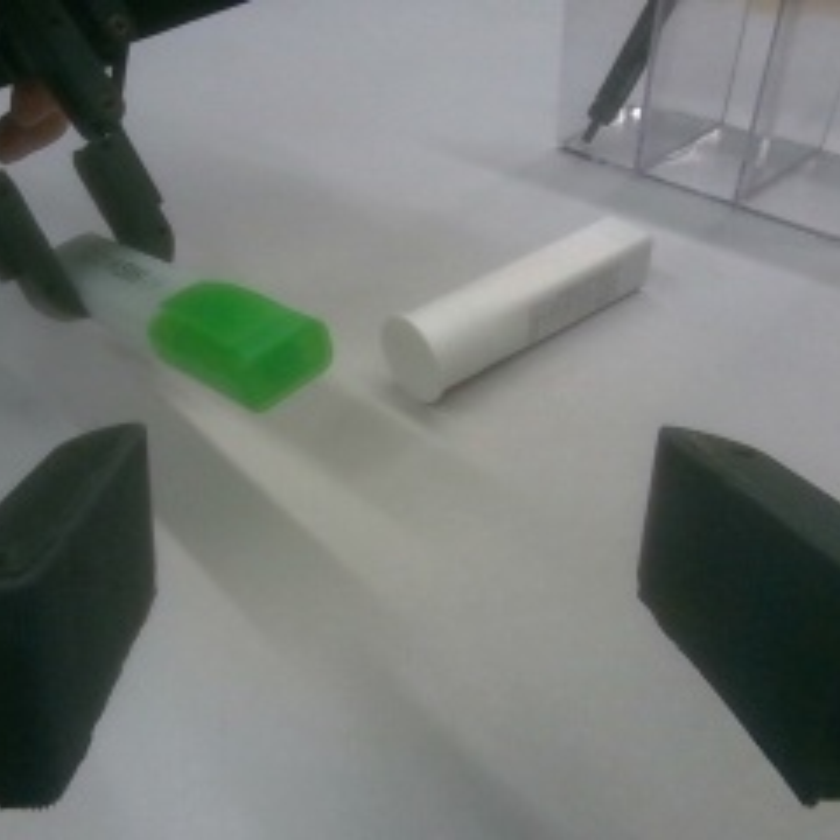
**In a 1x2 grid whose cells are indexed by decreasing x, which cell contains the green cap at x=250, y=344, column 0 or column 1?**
column 1

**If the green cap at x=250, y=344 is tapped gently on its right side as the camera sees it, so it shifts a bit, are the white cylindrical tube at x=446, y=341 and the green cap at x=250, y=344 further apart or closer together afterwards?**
further apart

